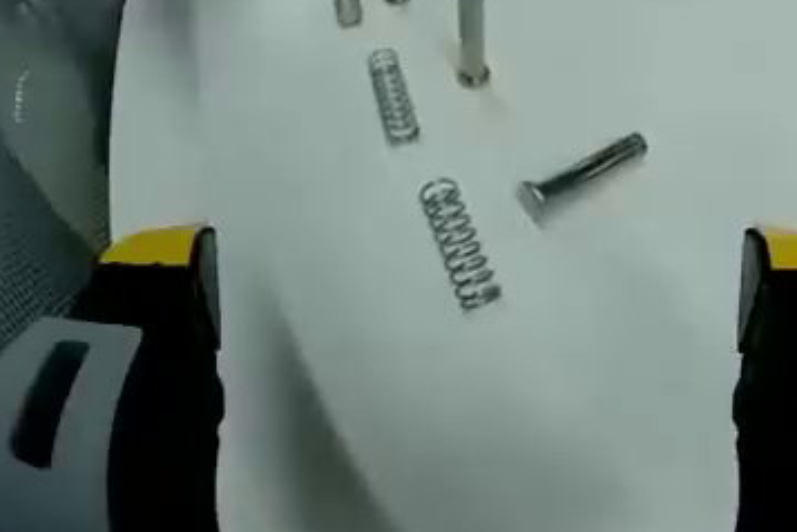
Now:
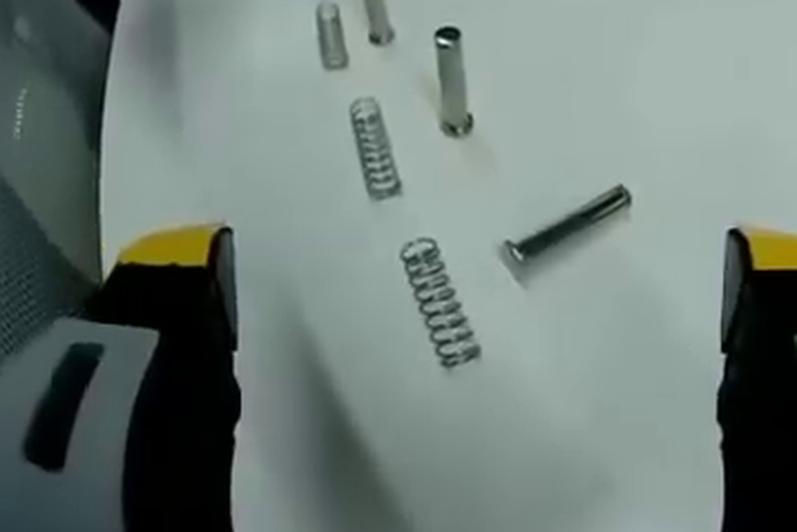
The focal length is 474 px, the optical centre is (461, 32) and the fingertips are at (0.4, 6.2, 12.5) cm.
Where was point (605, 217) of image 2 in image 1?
[621, 162]
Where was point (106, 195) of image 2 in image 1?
[113, 154]
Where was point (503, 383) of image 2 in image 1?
[519, 332]
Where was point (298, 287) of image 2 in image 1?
[311, 241]
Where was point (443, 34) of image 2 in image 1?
out of view
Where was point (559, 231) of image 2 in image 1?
[577, 174]
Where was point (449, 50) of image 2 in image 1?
out of view
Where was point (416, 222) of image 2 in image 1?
[434, 166]
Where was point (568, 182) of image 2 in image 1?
[583, 130]
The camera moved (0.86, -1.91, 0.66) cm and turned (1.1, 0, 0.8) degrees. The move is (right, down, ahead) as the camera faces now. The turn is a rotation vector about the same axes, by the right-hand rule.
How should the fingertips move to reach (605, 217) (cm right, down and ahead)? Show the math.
Same point in image 1: (621, 162)
Lens distortion: too large to triangulate
Estimated depth ~ 18.5 cm
Right of the camera ~ 6.2 cm
Down from the camera ~ 7.9 cm
Offset = (right, down, depth) - fingertips = (6.2, 7.9, 18.5) - (0.4, 6.2, 12.5) = (5.8, 1.7, 6.0) cm
Is that point where the fingertips would close? no
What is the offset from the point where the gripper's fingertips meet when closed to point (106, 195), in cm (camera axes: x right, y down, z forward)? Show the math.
Same point in image 1: (113, 154)
Lens distortion: too large to triangulate
Estimated depth ~ 19.7 cm
Right of the camera ~ -19.8 cm
Down from the camera ~ 9.1 cm
Offset = (right, down, depth) - fingertips = (-19.8, 9.1, 19.7) - (0.4, 6.2, 12.5) = (-20.2, 2.9, 7.2) cm
Is that point where the fingertips would close? no
